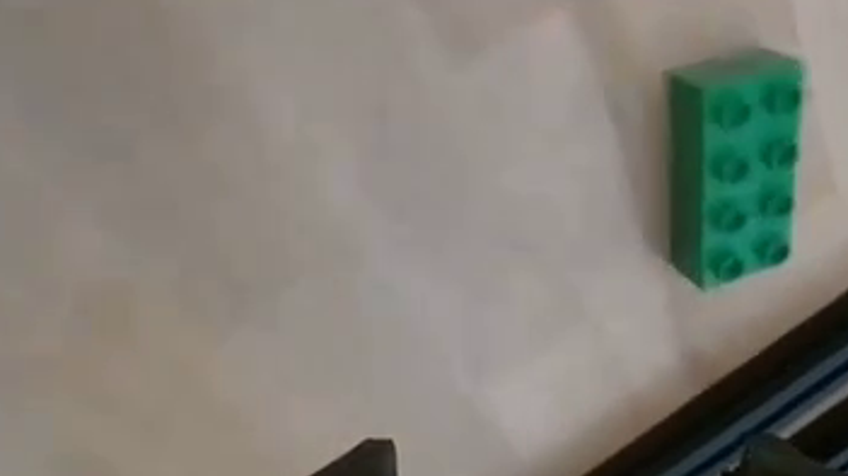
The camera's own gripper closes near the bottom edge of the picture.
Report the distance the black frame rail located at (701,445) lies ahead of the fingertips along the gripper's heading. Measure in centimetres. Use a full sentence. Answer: In the pointing direction, the distance still to close between the jaws and the black frame rail located at (701,445) is 15.0 cm.
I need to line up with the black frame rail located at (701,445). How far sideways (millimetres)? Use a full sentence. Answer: The left/right displacement of the black frame rail located at (701,445) relative to the tool tip is 64 mm to the right.
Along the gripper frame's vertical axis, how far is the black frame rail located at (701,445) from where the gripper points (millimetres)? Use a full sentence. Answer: In gripper coordinates, the vertical correction needed to align with the black frame rail located at (701,445) is 80 mm down.
